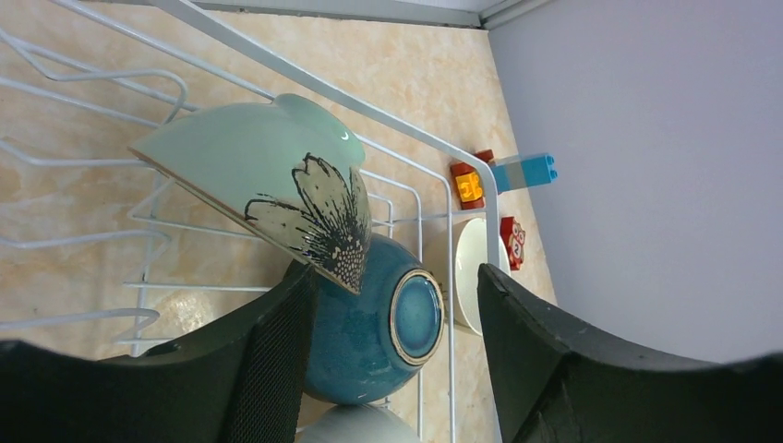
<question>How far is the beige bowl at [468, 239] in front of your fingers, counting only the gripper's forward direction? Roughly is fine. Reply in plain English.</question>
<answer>Roughly 16 cm.</answer>
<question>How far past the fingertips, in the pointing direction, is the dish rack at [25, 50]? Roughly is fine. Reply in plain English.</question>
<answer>Still 11 cm.</answer>
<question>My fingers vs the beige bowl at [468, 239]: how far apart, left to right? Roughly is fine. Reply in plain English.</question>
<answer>Roughly 7 cm to the right.</answer>
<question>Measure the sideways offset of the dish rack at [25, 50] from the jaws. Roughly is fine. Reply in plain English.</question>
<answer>Maybe 18 cm to the left.</answer>
